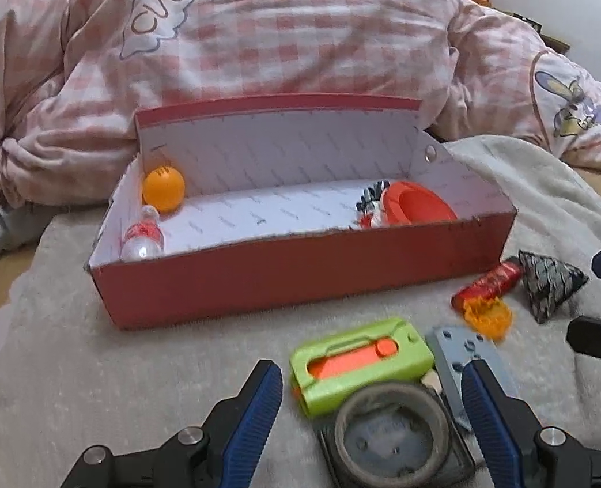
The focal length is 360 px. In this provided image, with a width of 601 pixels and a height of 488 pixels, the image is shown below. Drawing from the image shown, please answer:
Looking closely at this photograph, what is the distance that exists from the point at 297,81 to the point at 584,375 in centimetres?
32.8

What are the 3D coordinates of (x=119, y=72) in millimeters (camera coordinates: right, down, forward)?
(-177, -161, 274)

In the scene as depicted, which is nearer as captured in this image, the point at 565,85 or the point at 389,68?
the point at 389,68

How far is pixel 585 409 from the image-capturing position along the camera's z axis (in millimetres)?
130

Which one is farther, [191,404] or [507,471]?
[191,404]

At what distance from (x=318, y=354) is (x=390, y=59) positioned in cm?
31.7

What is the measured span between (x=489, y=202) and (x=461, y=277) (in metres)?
0.068

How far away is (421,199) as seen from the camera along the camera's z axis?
26.7 centimetres

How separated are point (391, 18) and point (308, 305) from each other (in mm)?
322

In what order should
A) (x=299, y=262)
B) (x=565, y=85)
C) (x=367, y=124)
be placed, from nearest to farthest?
(x=299, y=262)
(x=367, y=124)
(x=565, y=85)

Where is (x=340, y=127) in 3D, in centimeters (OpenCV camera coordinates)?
(3.5, -11.2, 32.5)

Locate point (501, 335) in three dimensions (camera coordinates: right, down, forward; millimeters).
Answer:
(119, 55, 182)

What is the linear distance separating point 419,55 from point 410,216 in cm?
22.0

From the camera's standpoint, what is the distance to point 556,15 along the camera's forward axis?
1.490 meters

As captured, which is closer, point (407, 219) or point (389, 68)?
point (407, 219)

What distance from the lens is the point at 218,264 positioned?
0.185 metres

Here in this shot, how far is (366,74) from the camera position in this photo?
33.1cm

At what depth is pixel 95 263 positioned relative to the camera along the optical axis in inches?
6.91

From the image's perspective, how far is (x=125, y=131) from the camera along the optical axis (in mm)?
278

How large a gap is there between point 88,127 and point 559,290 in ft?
1.317

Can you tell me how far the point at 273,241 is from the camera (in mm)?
183

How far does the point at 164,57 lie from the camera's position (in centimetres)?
27.3

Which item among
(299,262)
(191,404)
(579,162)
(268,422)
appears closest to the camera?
(268,422)
